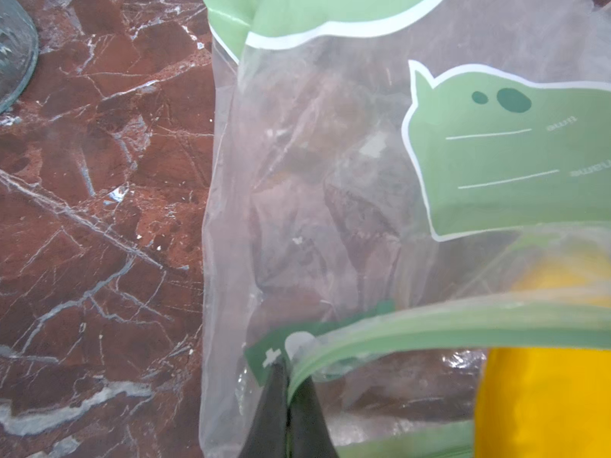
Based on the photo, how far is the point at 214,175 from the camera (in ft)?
0.548

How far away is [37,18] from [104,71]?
0.272 ft

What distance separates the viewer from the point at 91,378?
140 millimetres

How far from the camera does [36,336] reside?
0.474 feet

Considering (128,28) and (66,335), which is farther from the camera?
(128,28)

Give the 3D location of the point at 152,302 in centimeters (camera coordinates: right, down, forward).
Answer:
(-9.3, 4.1, 15.0)

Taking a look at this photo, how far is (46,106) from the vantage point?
178 millimetres

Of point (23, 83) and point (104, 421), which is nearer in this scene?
point (104, 421)

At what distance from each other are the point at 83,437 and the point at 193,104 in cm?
20.1

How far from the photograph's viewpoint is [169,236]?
15.9 centimetres

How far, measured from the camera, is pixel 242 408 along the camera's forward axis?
0.443 feet

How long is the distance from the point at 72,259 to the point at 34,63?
0.497 feet

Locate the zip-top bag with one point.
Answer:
(321, 199)

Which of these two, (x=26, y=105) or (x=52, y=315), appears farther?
(x=26, y=105)

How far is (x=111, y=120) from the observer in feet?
0.577

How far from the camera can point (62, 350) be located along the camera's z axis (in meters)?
0.143

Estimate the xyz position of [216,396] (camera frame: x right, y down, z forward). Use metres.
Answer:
(-0.049, 0.086, 0.138)

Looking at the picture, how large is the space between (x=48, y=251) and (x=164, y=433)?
5.06 inches
